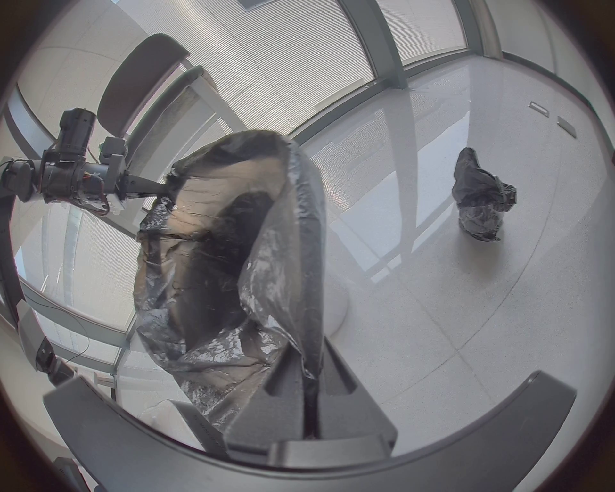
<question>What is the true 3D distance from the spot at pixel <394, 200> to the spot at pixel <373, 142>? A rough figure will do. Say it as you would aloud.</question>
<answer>Two hundred eighty-nine millimetres</answer>
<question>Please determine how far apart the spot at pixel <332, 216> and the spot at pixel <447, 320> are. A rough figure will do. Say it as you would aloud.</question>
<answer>Three hundred fifty-seven millimetres</answer>
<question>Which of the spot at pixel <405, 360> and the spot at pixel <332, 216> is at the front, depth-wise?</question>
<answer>The spot at pixel <405, 360></answer>
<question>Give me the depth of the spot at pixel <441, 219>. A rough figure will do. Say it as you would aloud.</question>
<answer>Two hundred ninety-one millimetres</answer>
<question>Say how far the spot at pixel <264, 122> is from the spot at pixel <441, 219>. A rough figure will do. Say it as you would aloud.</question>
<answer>Eight hundred seventeen millimetres</answer>
